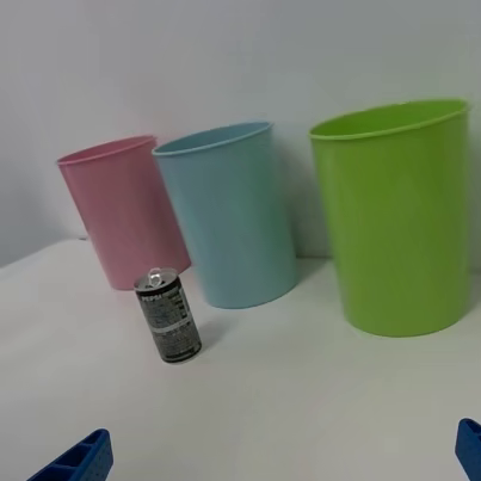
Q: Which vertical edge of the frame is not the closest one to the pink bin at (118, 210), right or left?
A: right
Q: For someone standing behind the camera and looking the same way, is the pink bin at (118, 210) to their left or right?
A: left
